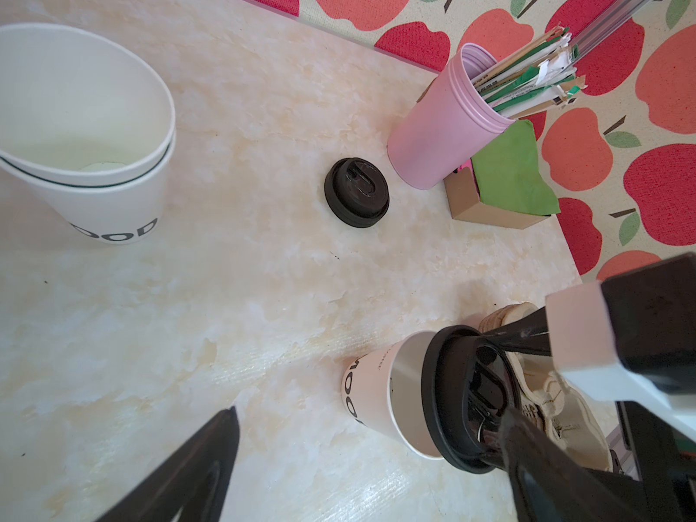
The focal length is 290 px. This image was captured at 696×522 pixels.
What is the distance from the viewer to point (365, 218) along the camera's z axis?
369 mm

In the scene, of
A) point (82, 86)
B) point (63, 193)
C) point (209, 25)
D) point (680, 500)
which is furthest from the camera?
point (209, 25)

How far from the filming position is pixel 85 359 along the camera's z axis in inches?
9.18

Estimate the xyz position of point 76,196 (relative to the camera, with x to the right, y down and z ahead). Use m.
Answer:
(-0.151, -0.034, 0.174)

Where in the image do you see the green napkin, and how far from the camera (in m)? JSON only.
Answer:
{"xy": [513, 180], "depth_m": 0.529}

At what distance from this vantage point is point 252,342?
287mm

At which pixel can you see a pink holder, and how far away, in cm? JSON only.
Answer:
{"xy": [441, 139], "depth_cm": 37.2}

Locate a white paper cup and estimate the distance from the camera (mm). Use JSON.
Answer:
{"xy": [375, 396], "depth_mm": 232}

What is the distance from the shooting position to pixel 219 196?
0.32 m

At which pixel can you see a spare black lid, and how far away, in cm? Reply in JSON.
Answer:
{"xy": [356, 191], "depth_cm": 36.0}

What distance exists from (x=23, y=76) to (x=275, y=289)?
213 mm

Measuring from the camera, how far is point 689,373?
0.236 feet

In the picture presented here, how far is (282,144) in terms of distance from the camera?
0.37 metres

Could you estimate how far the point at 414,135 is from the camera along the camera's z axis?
39.8cm

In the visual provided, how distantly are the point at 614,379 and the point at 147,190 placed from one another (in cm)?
25.5

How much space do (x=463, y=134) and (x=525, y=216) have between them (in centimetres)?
23.0

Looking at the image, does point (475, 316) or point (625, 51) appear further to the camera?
point (625, 51)

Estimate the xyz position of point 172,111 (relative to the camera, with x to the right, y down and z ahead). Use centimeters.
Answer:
(-10.8, -8.7, 18.8)

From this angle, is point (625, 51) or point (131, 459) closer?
point (131, 459)

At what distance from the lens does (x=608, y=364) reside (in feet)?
0.26

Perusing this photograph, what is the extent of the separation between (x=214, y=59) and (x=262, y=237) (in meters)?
0.22
